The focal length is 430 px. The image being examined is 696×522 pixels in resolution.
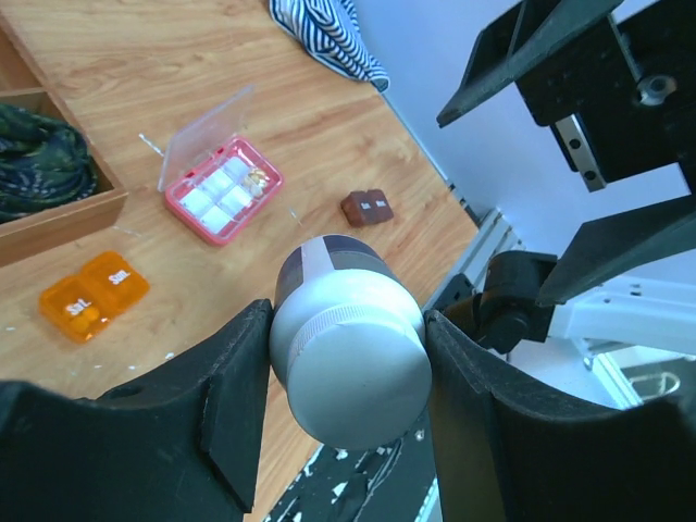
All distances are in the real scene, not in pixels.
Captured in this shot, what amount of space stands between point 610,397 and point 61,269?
814mm

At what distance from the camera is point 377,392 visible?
0.113 m

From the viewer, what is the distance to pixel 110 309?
0.280 metres

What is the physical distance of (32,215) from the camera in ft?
0.813

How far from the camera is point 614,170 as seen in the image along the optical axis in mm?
228

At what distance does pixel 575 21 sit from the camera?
0.528 feet

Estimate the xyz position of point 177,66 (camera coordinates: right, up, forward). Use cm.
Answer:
(-17.8, 19.9, 42.3)

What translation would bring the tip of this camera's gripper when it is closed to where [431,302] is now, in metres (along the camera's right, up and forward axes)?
(0.095, -0.028, 0.376)

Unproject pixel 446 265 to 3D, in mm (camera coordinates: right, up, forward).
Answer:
(124, -1, 574)

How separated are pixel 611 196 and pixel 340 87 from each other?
0.434 metres

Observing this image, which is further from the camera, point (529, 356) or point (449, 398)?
point (529, 356)

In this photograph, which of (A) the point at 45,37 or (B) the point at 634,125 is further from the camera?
(A) the point at 45,37

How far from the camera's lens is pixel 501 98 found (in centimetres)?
64.4

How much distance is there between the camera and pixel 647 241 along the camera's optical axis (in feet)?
0.610

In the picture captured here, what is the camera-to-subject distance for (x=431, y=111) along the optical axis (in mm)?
709

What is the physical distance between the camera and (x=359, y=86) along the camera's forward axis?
2.018 feet

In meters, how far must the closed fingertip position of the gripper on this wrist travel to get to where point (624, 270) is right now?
0.130

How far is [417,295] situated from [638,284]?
22.6cm

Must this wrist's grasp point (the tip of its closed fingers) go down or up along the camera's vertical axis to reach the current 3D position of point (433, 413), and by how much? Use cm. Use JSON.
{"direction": "down", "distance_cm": 2.2}

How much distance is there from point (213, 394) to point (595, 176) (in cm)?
23.2

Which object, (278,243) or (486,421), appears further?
(278,243)

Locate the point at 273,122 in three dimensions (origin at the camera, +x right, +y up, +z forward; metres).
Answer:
(-0.091, 0.160, 0.477)

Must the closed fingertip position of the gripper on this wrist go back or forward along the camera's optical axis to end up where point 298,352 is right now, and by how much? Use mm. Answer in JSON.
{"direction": "back", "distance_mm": 42}

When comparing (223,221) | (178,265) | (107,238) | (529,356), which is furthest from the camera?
(529,356)

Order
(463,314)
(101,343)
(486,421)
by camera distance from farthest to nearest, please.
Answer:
(463,314)
(101,343)
(486,421)

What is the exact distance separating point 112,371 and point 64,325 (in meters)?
0.045

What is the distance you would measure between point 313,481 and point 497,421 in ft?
1.056
